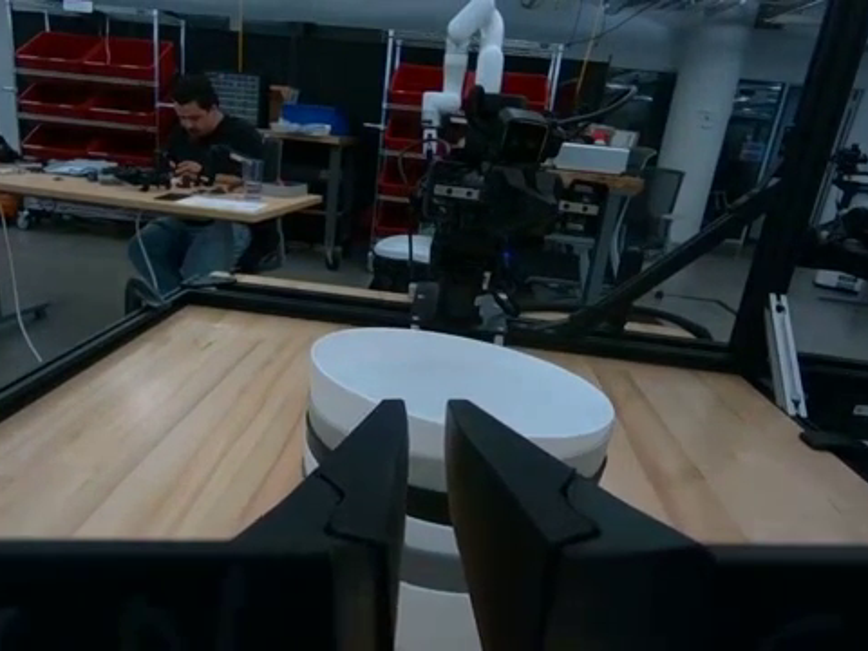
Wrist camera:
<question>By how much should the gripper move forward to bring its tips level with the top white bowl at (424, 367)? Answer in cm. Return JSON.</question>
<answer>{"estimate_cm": 17.1}</answer>
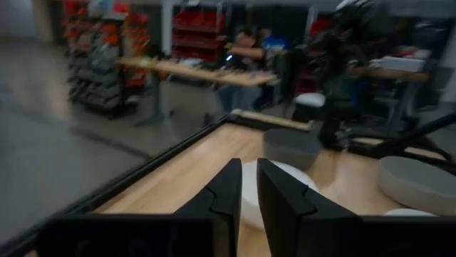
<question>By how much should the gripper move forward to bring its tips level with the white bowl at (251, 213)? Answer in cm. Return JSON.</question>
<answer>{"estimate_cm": 21.4}</answer>
